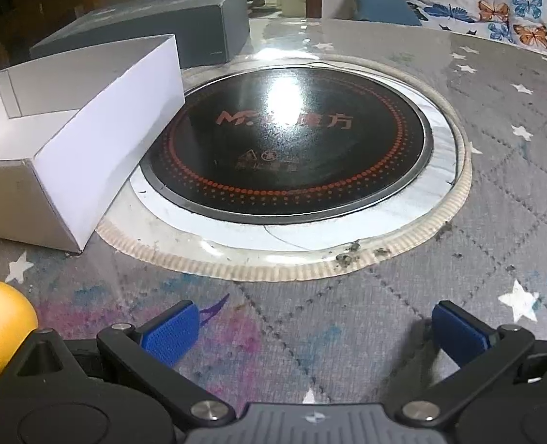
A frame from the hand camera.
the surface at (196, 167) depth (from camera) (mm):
244
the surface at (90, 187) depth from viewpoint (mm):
199
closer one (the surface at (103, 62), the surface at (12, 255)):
surface at (12, 255)
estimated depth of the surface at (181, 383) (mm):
66
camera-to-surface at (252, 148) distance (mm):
256
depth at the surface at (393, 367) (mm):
134
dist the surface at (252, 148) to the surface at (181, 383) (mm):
208
